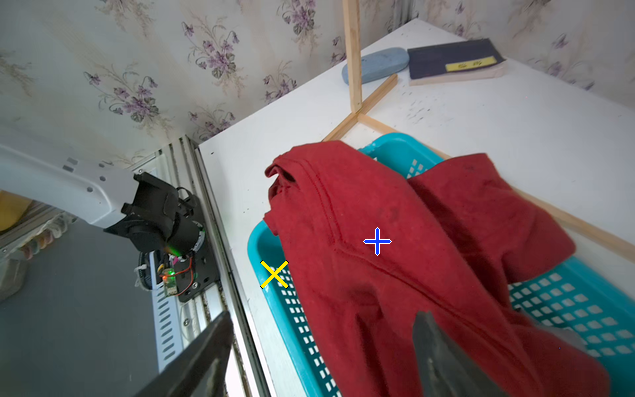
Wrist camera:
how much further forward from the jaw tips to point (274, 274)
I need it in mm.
139

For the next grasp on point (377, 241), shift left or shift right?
right

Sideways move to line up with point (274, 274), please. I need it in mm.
left 56

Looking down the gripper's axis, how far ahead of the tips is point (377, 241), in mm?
80

